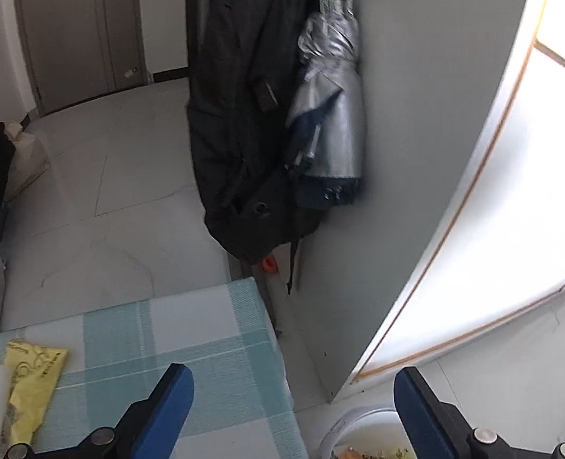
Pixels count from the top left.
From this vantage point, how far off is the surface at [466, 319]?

49.5 centimetres

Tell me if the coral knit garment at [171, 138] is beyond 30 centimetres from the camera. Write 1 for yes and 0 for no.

I can't find the coral knit garment in this picture.

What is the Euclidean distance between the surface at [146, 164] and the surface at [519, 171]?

125.0 centimetres

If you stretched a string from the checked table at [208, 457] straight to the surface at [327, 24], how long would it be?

38.2 centimetres

